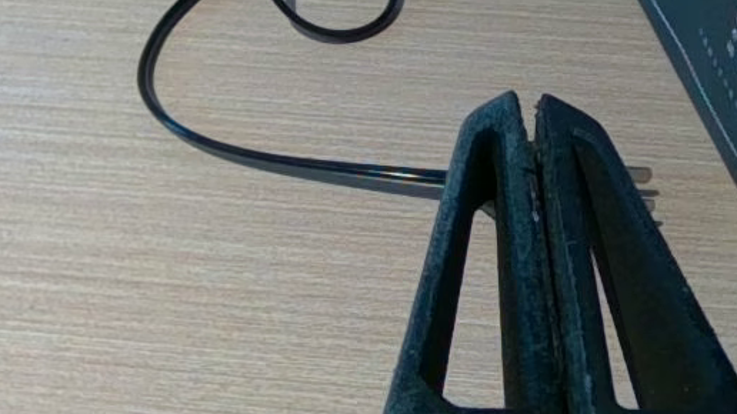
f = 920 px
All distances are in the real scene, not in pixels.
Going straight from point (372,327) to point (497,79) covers 0.112 m.
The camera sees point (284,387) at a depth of 0.259 m.
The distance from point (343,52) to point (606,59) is 0.097 m.
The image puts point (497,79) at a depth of 0.333 m.
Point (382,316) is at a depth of 0.271 m.
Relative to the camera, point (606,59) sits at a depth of 0.336 m.
